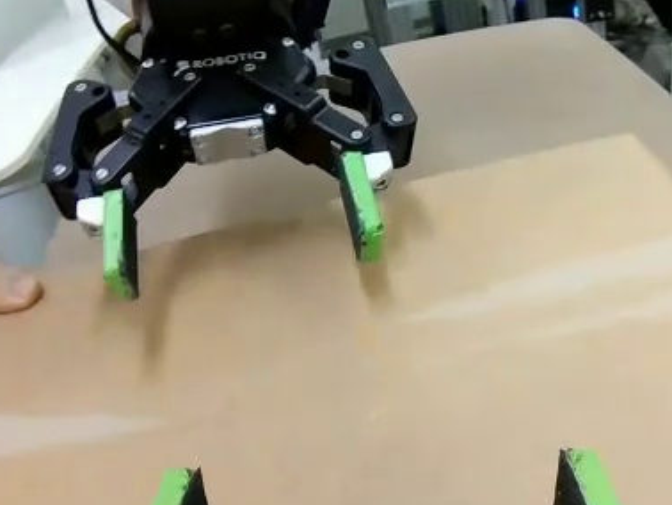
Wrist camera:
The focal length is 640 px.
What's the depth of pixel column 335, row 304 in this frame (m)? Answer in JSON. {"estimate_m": 0.241}
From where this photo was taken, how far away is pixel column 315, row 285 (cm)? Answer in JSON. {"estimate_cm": 25.2}
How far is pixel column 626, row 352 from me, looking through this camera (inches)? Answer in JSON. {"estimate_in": 7.7}
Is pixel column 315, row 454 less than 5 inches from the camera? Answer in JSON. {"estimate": false}
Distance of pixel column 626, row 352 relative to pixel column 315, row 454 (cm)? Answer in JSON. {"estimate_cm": 10.7}
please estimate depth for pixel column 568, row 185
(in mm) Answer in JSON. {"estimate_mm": 270}
